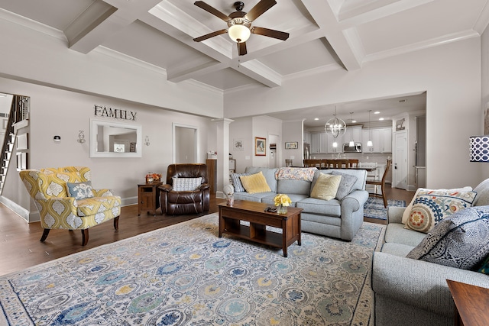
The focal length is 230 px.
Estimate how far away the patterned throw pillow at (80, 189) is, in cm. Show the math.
Edges: (67, 190), (92, 190)
Physical span ≈ 36.3 cm
Span in pixels = 92 - 67 = 25 px
Depth = focal length * physical span / span in pixels = 230 * 36.3 / 25 = 334.0 cm
